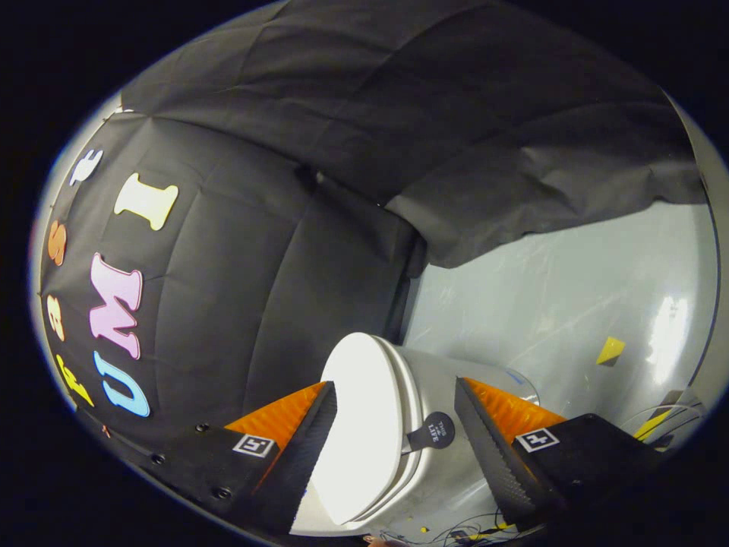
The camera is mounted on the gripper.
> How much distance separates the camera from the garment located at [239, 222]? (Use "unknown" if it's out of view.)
unknown
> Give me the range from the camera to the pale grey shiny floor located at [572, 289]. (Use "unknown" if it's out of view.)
Approx. 0.358m
